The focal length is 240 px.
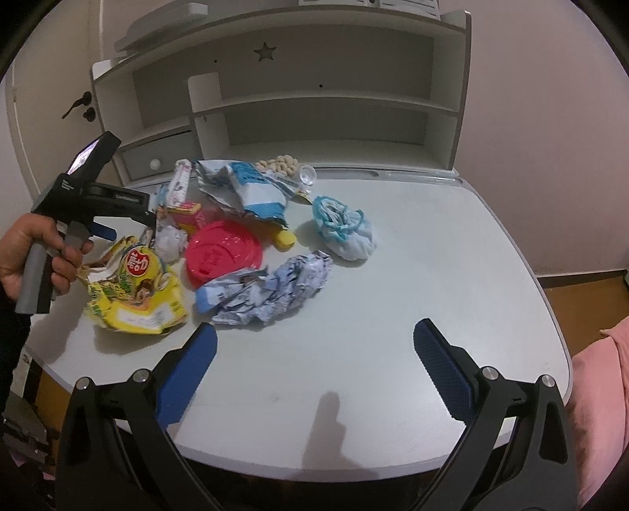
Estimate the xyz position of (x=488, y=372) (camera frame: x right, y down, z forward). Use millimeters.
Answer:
(60, 40, 62)

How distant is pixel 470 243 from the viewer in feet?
0.846

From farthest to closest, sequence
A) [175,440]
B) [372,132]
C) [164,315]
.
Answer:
[372,132] > [164,315] > [175,440]

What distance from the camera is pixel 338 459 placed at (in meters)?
0.119

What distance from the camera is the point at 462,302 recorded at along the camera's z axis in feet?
0.658

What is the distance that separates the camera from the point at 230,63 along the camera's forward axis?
1.255 ft

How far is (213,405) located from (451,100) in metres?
0.559

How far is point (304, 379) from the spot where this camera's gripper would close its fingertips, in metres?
0.064

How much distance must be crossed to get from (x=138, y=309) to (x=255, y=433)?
151mm

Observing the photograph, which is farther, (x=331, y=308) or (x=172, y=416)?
(x=331, y=308)

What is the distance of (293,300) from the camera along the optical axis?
0.622 ft

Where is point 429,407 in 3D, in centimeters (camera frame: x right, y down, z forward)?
(8.3, 11.0, 13.8)

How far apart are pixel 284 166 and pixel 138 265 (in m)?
0.250

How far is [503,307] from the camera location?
0.190 metres

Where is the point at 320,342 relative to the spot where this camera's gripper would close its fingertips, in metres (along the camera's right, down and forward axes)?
(0.002, 0.031, 0.055)

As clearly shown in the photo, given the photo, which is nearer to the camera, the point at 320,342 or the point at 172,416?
the point at 172,416

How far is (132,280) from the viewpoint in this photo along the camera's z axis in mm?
206

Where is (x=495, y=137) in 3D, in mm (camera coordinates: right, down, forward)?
(502, -338, 477)

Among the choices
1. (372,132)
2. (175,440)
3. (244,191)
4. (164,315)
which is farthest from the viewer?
(372,132)

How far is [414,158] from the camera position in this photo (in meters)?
0.442

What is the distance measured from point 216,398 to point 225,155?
486mm

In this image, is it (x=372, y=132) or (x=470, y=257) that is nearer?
(x=470, y=257)

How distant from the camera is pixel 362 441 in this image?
0.417 ft

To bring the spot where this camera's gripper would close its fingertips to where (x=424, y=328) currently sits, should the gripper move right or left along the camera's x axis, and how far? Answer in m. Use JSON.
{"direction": "right", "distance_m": 0.047}

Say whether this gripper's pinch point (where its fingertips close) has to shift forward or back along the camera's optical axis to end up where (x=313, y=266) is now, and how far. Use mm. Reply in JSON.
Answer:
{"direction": "forward", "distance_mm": 61}

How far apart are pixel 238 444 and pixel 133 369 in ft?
0.404

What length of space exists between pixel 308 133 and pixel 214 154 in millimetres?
220
